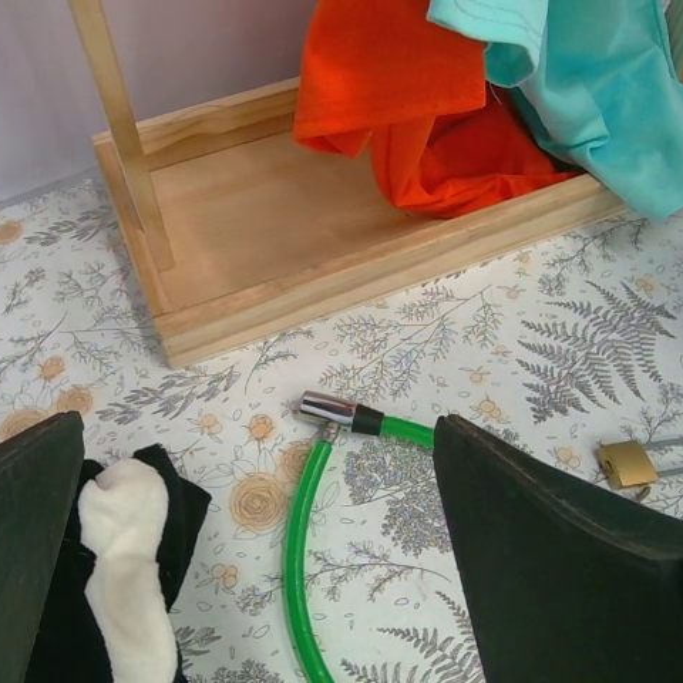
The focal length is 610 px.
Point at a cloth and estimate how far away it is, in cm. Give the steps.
Location: (622, 121)
Edge pixels: (564, 160), (672, 64)
Size in the image = sqrt((672 - 564)^2 + (160 - 64)^2) = 144 px
Real size: about 12.1 cm
Distance = focal length * real size / size in the image = 610 * 12.1 / 144 = 51.3 cm
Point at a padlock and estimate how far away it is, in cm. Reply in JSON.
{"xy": [626, 463], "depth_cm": 40.0}
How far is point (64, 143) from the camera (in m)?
0.584
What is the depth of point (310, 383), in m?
0.460
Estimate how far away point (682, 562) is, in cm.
6.3
